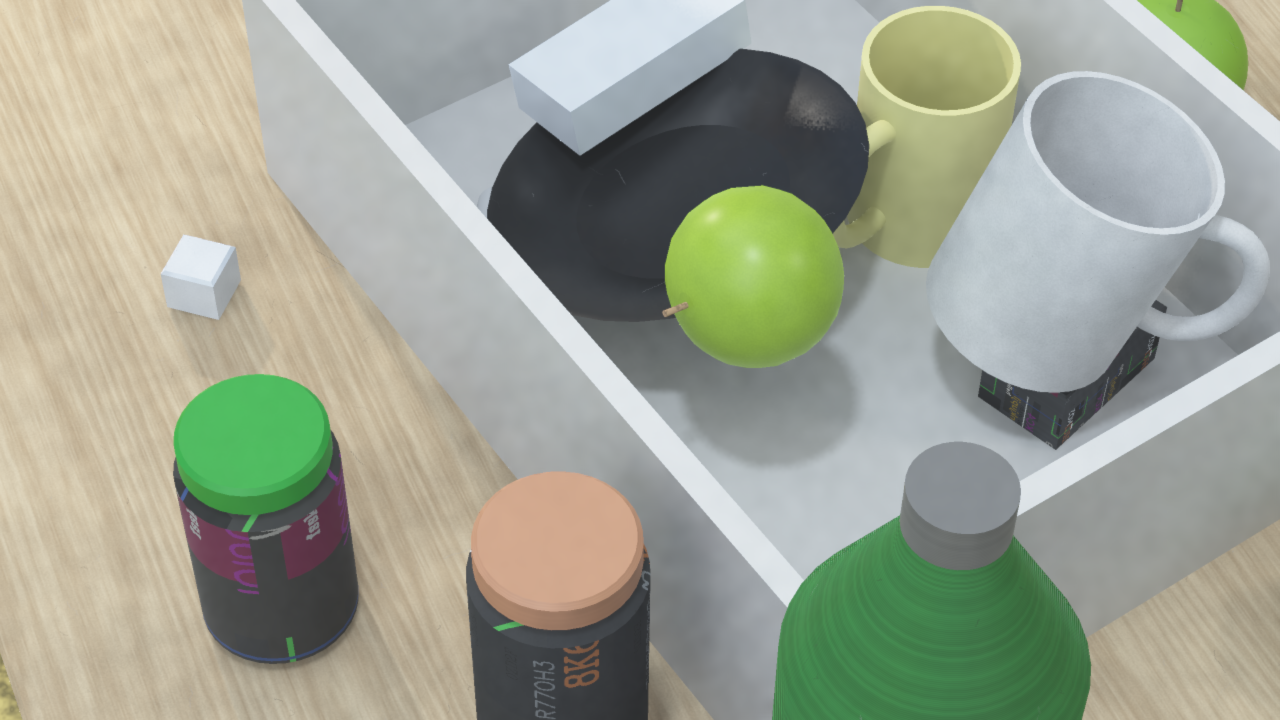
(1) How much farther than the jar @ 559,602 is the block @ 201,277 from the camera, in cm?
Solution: The extra depth of the block @ 201,277 over the jar @ 559,602 is 24.7 centimeters.
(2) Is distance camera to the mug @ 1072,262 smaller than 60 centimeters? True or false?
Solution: false
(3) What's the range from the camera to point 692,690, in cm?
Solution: The z-distance from the camera to point 692,690 is 99.3 centimeters.
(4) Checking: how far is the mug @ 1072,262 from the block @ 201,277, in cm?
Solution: Between the mug @ 1072,262 and the block @ 201,277, the distance is 37.0 centimeters.
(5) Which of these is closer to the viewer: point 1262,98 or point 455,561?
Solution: Looking at point 1262,98 and point 455,561, what sits nearer the lens is point 455,561.
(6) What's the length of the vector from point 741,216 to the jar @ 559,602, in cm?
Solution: The 3D distance between point 741,216 and the jar @ 559,602 comes to 18.3 centimeters.
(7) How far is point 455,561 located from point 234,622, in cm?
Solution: The segment joining point 455,561 and point 234,622 has a length of 9.9 centimeters.
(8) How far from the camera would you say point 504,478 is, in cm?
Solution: The range from the camera to point 504,478 is 106.0 centimeters.
